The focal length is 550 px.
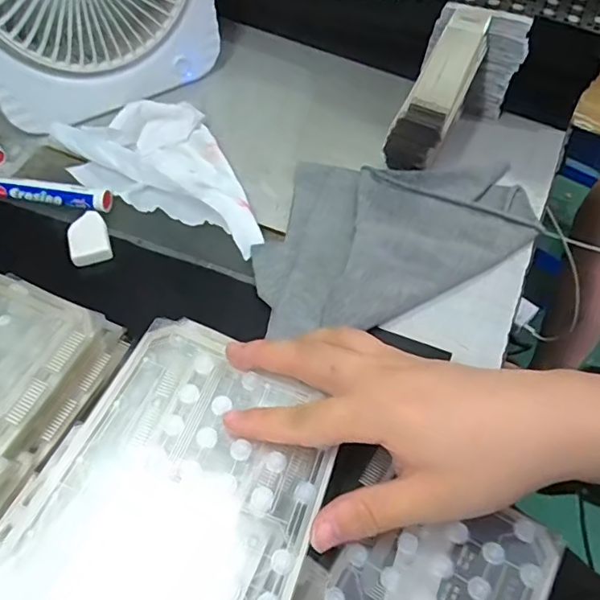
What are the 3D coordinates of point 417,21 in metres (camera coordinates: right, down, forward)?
(0.101, -0.239, 0.469)

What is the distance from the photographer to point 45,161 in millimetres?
443

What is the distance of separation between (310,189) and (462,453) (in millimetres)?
245

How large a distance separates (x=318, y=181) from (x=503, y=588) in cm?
29.4

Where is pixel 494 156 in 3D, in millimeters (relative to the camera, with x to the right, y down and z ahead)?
(171, -127, 482)

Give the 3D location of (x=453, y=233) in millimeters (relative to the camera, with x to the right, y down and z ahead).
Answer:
(110, -47, 391)

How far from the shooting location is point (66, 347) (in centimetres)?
29.3

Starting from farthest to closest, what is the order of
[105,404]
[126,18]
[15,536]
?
1. [126,18]
2. [105,404]
3. [15,536]

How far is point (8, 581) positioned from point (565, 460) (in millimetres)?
253

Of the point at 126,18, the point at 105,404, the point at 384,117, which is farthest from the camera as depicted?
the point at 384,117

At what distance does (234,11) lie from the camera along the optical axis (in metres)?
0.549

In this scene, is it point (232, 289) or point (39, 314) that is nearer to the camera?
point (39, 314)

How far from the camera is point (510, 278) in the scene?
0.380 meters

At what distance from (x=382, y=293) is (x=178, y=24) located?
0.291 meters

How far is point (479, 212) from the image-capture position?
40.1cm

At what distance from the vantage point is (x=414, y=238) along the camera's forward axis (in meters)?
0.376

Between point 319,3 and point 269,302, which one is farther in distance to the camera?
point 319,3

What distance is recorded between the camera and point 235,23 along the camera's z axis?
0.554 metres

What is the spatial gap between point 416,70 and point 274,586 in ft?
1.455

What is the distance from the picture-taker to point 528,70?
0.450 metres

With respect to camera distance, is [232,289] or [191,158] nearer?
[232,289]

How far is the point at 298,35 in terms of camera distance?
0.539 meters

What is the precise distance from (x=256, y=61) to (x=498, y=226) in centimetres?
28.4
